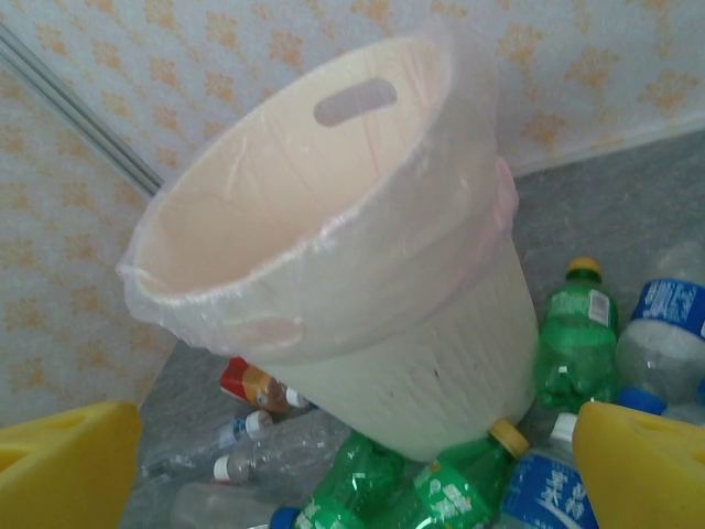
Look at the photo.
Question: Tell me the distance from the camera to the upright green bottle at (575, 332). I need it in cm.
Answer: 36.3 cm.

Question: depth from camera for the spot at (283, 228)
I need it in cm.
Answer: 44.8 cm.

Question: In this picture, how far from the camera is the spot at (485, 467), in cm?
Answer: 34.1 cm.

